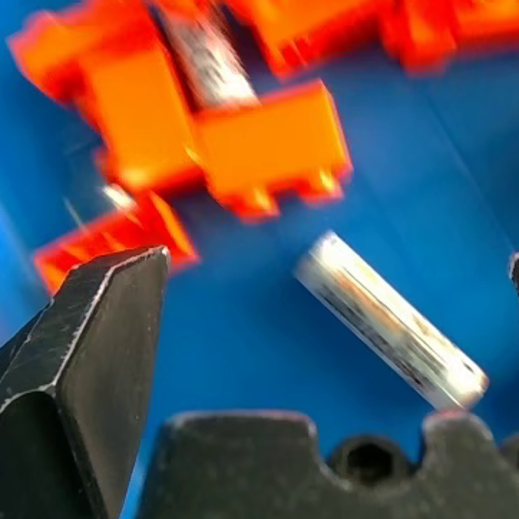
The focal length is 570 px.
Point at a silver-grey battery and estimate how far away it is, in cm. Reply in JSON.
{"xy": [417, 351], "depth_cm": 12.0}
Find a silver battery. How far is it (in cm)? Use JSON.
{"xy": [198, 39], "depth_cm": 12.3}
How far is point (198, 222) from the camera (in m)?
0.132
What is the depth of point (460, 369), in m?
0.120
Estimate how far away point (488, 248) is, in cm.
13.3
